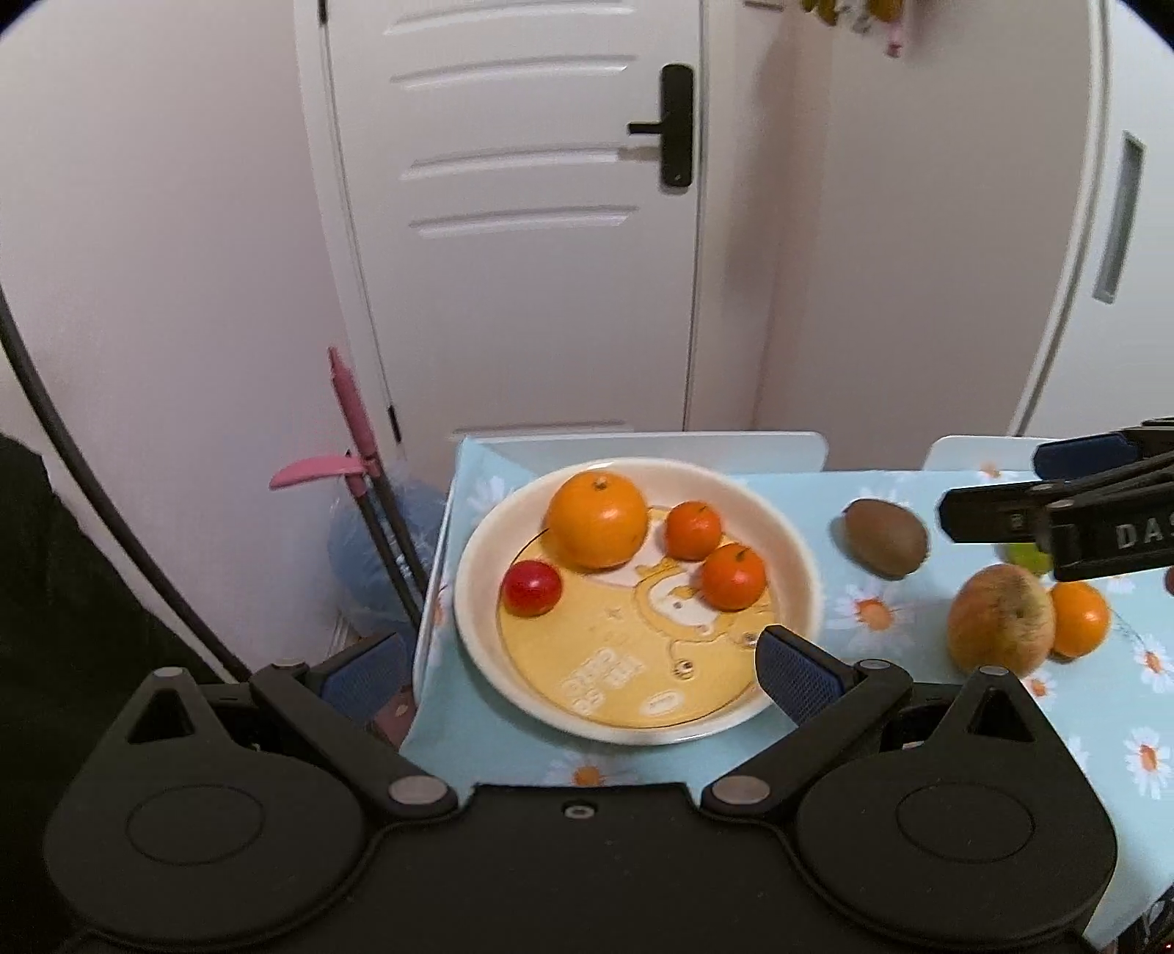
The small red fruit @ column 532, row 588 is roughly 3 centimeters across.
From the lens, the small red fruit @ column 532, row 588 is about 30 centimeters away.
